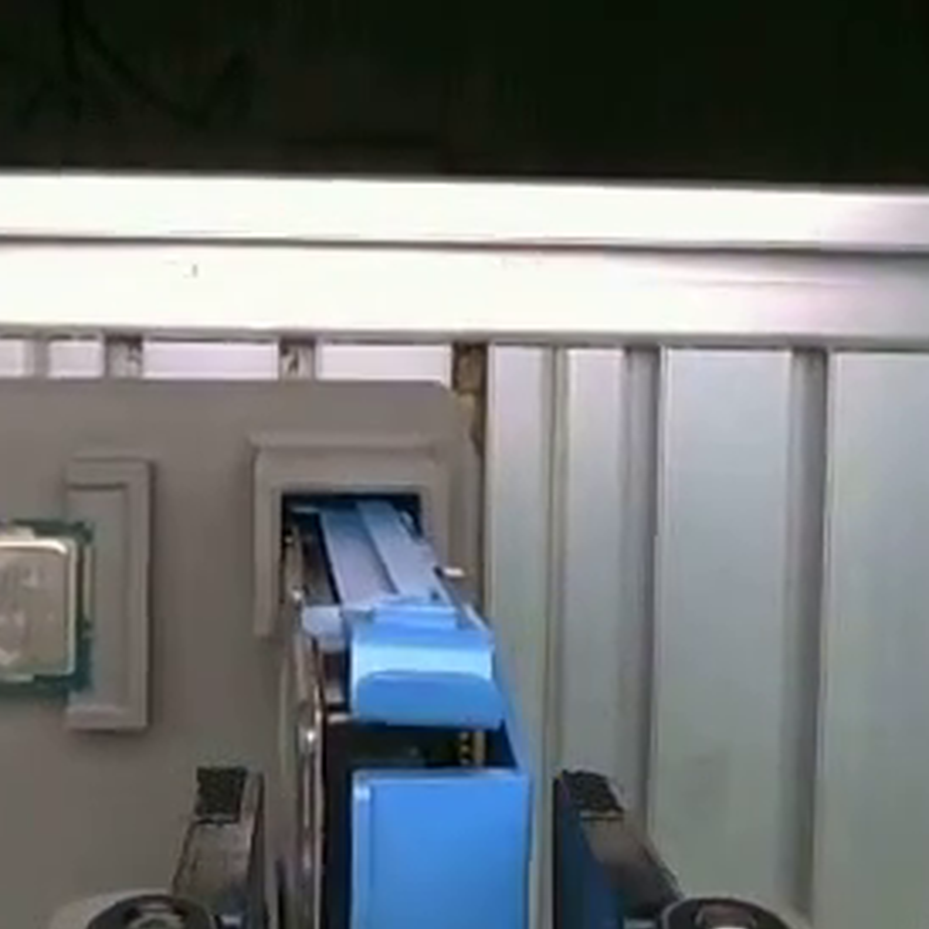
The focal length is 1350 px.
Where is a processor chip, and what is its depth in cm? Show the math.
Pixel: (1, 608)
Edges: (6, 523), (6, 686)
Size in pixels = 686 - 523 = 163 px
Actual size ~ 3.5 cm
Distance from the camera = focal length * actual size / size in pixels = 1350 * 3.5 / 163 = 29.0 cm
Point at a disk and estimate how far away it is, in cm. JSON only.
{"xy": [401, 839], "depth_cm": 15.0}
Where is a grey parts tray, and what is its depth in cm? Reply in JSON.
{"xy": [167, 601], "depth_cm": 29.8}
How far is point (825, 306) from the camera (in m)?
0.311
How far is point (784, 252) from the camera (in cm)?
31.1
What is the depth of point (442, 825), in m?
0.151
